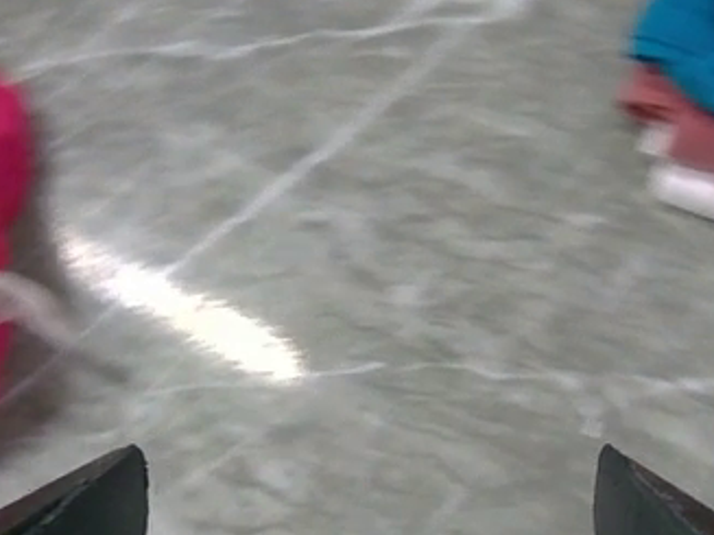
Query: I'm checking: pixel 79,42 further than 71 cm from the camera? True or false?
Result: false
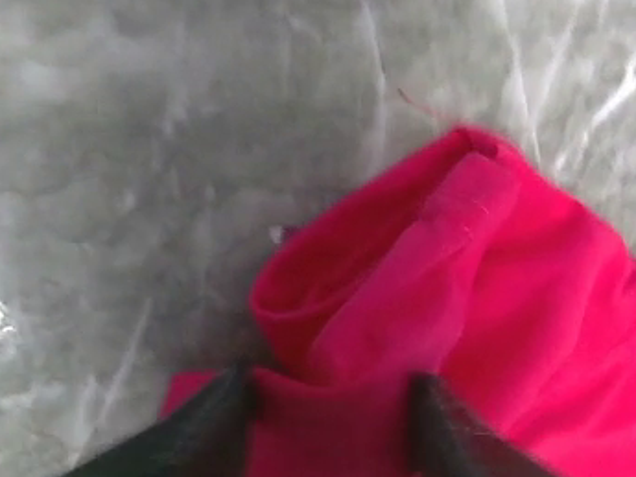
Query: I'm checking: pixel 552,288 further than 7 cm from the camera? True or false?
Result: true
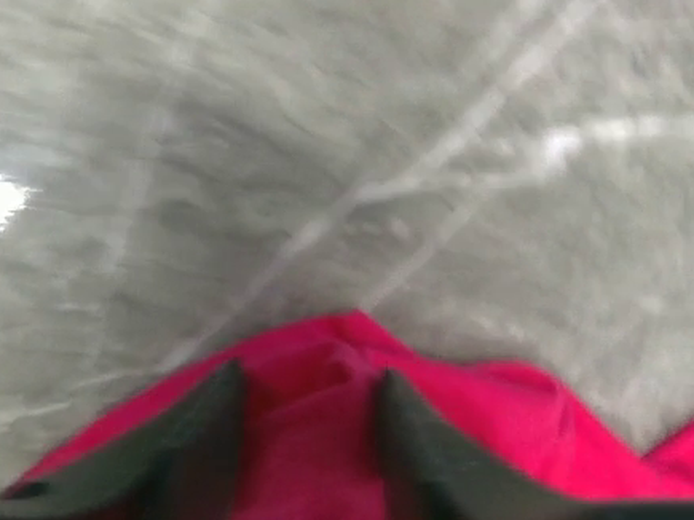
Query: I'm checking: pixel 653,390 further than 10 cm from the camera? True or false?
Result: true
